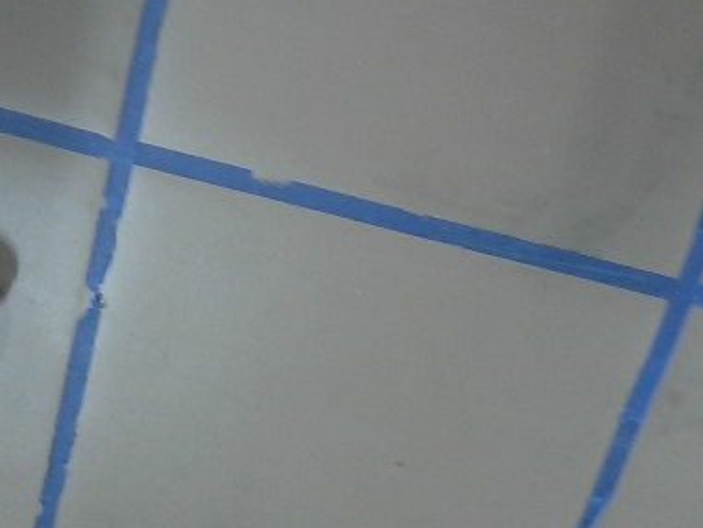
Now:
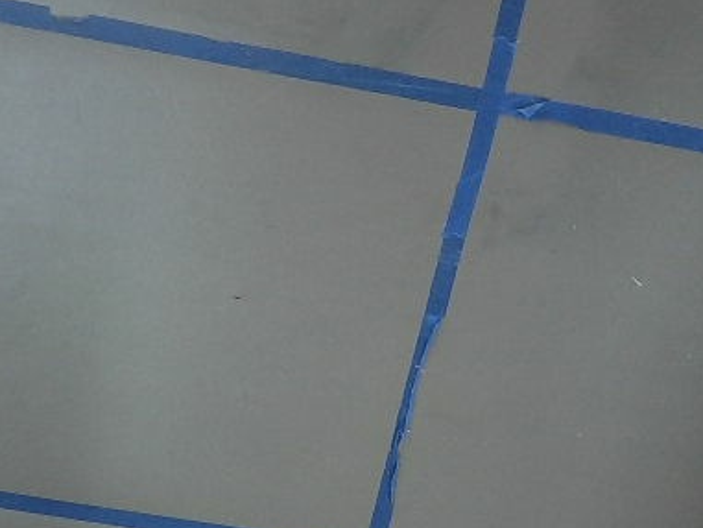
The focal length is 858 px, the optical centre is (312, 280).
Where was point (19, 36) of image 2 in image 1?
[218, 195]
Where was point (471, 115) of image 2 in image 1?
[663, 303]
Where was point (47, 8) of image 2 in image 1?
[249, 171]
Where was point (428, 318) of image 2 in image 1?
[594, 499]
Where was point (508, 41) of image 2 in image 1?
out of view
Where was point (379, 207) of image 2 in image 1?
[558, 387]
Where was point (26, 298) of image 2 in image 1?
[187, 448]
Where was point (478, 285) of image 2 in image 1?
[651, 471]
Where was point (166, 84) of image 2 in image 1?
[359, 251]
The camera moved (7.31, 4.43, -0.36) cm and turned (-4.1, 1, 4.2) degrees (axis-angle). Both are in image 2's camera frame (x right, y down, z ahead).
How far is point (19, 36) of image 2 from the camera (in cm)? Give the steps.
In image 1: (218, 195)
Lens distortion: small
Corrected for the turn = (218, 195) rotated by (4.1, -1, -4.2) degrees = (194, 140)
Shift in x = 194 - 19 = 175 px
Pixels from centre = 194 - 312 = -118 px
Depth = (focal length * move right - pixels from centre * move ahead) / shift = (858 * 7.31 - (-118) * (-0.36)) / 175 = (6271.98 - 42.48) / 175 = 6229.5 / 175 = 35.6 cm
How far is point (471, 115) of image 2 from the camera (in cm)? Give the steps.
In image 1: (663, 303)
Lens distortion: small
Corrected for the turn = (663, 303) rotated by (4.1, -1, -4.2) degrees = (645, 217)
Shift in x = 645 - 471 = 174 px
Pixels from centre = 645 - 312 = 333 px
Depth = (focal length * move right - pixels from centre * move ahead) / shift = (858 * 7.31 - 333 * (-0.36)) / 174 = (6271.98 - (-119.88)) / 174 = 6391.86 / 174 = 36.7 cm
